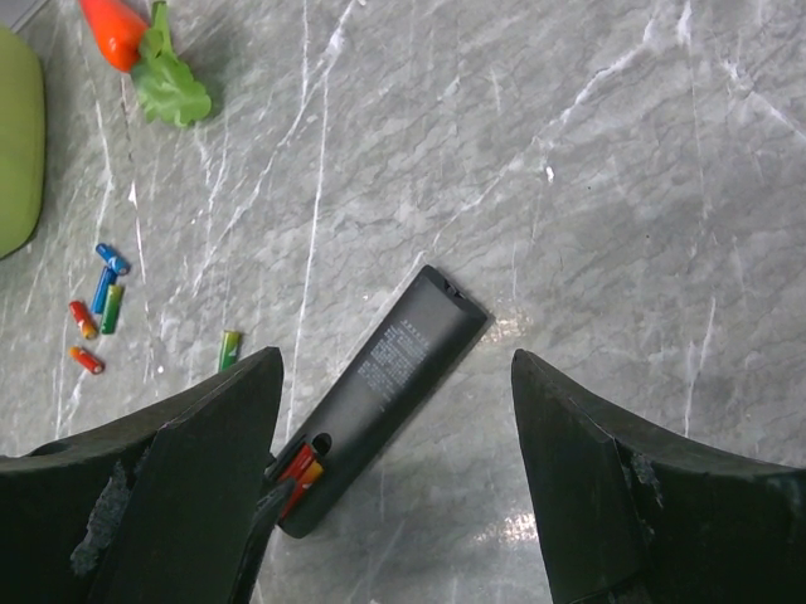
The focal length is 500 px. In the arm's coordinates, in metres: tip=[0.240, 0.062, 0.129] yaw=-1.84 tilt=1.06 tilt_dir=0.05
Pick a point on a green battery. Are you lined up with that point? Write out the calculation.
Green battery: at (116, 290)
Where the gripper would land if it went straight down: (523, 355)
Error right in the picture ≈ -0.353 m
Error up in the picture ≈ 0.052 m
Picture right, in the arm's axes = (cos(yaw), sin(yaw)) = (cos(-1.84), sin(-1.84)) = (-0.266, -0.964)
Picture up, in the arm's axes = (-sin(yaw), cos(yaw)) = (0.964, -0.266)
Move = error right · picture right + error up · picture up = -0.353 · (-0.266, -0.964) + 0.052 · (0.964, -0.266) = (0.144, 0.326) m
New position = tip + move = (0.240, 0.062) + (0.144, 0.326) = (0.384, 0.388) m
Distance to move = √(0.144² + 0.326²) = 0.356 m
Lined up (within 0.02 m)? 0.356 ≥ 0.02, so no
